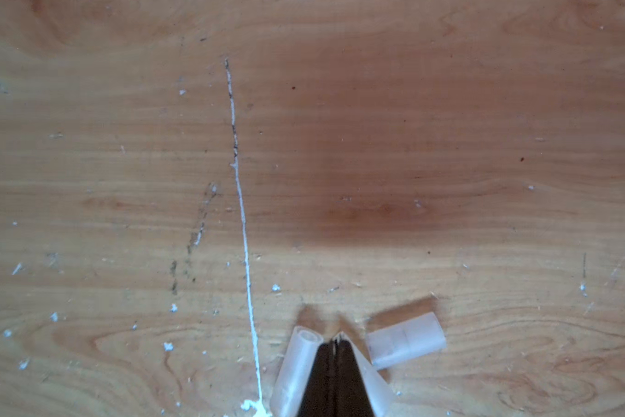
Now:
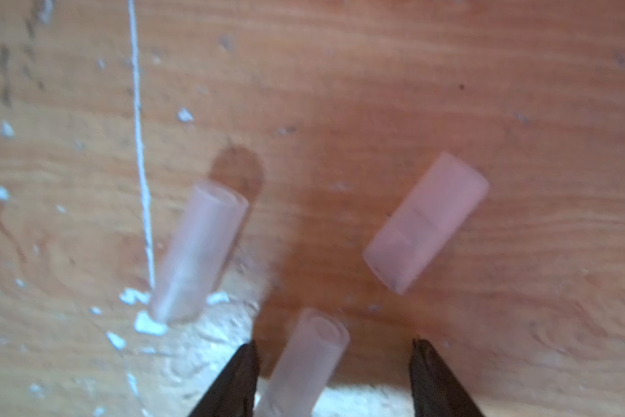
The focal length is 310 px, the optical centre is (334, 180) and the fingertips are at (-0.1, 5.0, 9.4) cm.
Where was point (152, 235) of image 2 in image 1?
[259, 362]
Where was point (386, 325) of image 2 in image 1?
[407, 405]
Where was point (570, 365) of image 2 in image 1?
out of view
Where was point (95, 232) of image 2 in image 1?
[224, 364]
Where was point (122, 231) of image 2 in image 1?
[241, 362]
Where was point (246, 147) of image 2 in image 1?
[311, 302]
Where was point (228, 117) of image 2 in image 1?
[300, 285]
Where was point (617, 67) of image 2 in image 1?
[512, 232]
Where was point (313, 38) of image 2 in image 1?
[343, 236]
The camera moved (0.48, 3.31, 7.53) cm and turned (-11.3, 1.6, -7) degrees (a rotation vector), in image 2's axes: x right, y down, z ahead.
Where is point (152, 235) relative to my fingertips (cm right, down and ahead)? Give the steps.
Same point in image 1: (259, 362)
Lens distortion: small
Without the rotation = (259, 362) rotated by (11.3, -1.6, 7) degrees = (240, 279)
Shift in x = 240 - 152 = 88 px
Pixels from centre = 240 - 334 = -94 px
Depth = (focal length * move right - pixels from centre * move ahead) / shift = (310 * 0.48 - (-94) * 7.53) / 88 = (148.8 - (-707.82)) / 88 = 856.62 / 88 = 9.7 cm
Right of the camera = (x - centre x) * depth / focal length = (152 - 334) * 9.7 / 310 = -5.7 cm
Down from the camera = (y - centre y) * depth / focal length = (235 - 180) * 9.7 / 310 = 1.7 cm
Offset = (right, down, depth) - fingertips = (-5.7, 1.7, 9.7) - (-0.1, 5.0, 9.4) = (-5.6, -3.3, 0.3) cm
Between the fingers? no
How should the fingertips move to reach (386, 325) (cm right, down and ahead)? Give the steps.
Same point in image 1: (407, 405)
Lens distortion: small, but non-square pixels can throw off triangulation
Depth ~ 9.7 cm
Right of the camera ~ 1.6 cm
Down from the camera ~ 4.2 cm
Offset = (right, down, depth) - fingertips = (1.6, 4.2, 9.7) - (-0.1, 5.0, 9.4) = (1.7, -0.8, 0.3) cm
Between the fingers? maybe
